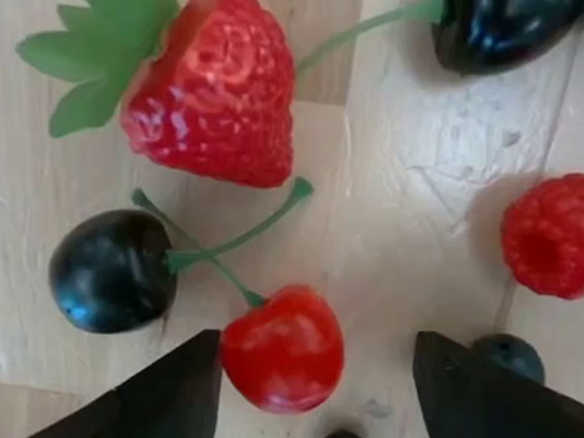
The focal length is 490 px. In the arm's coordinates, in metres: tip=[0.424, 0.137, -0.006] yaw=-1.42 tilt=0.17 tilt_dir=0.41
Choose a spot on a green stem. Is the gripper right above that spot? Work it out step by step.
Green stem: pixel (140, 197)
Where the gripper would land: (320, 350)
Error right in the picture ≈ -0.039 m
Error up in the picture ≈ 0.033 m
Picture right, in the arm's axes = (cos(yaw), sin(yaw)) = (cos(-1.42), sin(-1.42)) = (0.150, -0.989)
Picture up, in the arm's axes = (-sin(yaw), cos(yaw)) = (0.989, 0.150)
Move = error right * picture right + error up * picture up = -0.039 * (0.150, -0.989) + 0.033 * (0.989, 0.150) = (0.027, 0.044) m
Target = tip + move = (0.424, 0.137) + (0.027, 0.044) = (0.451, 0.181) m
Length of the move = sqrt(0.027^2 + 0.044^2) = 0.052 m
Lined up (within 0.02 m)? 0.052 >= 0.02, so no
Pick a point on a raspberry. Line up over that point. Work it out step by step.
Raspberry: pixel (575, 222)
Where the gripper would land: (320, 350)
Error right in the picture ≈ 0.043 m
Error up in the picture ≈ 0.031 m
Picture right, in the arm's axes = (cos(yaw), sin(yaw)) = (cos(-1.42), sin(-1.42)) = (0.150, -0.989)
Picture up, in the arm's axes = (-sin(yaw), cos(yaw)) = (0.989, 0.150)
Move = error right * picture right + error up * picture up = 0.043 * (0.150, -0.989) + 0.031 * (0.989, 0.150) = (0.037, -0.038) m
Target = tip + move = (0.424, 0.137) + (0.037, -0.038) = (0.461, 0.099) m
Length of the move = sqrt(0.037^2 + (-0.038)^2) = 0.053 m
Lined up to begin with (within 0.02 m)? 0.053 >= 0.02, so no
